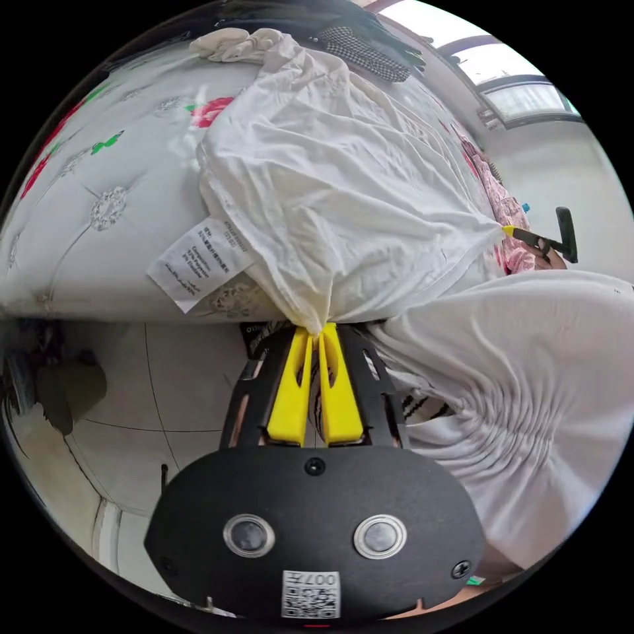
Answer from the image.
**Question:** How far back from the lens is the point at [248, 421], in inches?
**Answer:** Depth: 2.4 in.

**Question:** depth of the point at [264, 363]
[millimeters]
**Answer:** Roughly 88 mm.

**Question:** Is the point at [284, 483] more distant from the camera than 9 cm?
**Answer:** No.

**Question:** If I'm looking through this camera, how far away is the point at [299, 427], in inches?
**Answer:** Around 2.5 in.

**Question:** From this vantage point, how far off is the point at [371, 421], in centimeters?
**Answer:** That's 6.4 cm.

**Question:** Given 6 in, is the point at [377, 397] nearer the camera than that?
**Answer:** Yes.

